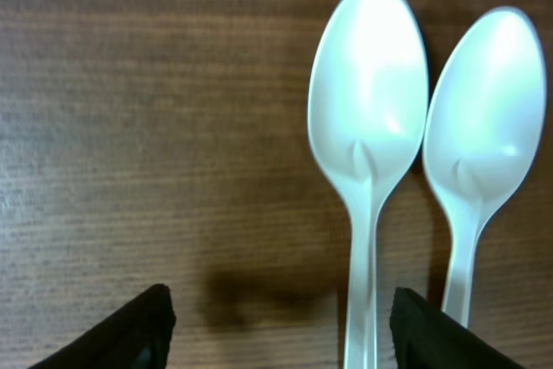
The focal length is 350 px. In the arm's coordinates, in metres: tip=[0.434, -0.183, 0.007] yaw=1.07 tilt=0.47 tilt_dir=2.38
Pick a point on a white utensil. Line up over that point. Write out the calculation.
White utensil: pixel (487, 109)
Spot straight below the gripper: (274, 285)
Gap right in the image: about 0.064 m
Gap up in the image: about 0.056 m
Image right, in the arm's axes = (cos(yaw), sin(yaw)) = (cos(1.07), sin(1.07)) = (0.480, 0.877)
Image up, in the arm's axes = (-sin(yaw), cos(yaw)) = (-0.877, 0.480)
Move = gap right * image right + gap up * image up = 0.064 * (0.480, 0.877) + 0.056 * (-0.877, 0.480) = (-0.018, 0.083) m
New position = tip + move = (0.434, -0.183) + (-0.018, 0.083) = (0.416, -0.100) m
Distance to move = sqrt((-0.018)^2 + 0.083^2) = 0.085 m
Lined up to begin with (within 0.02 m)? 0.085 >= 0.02, so no
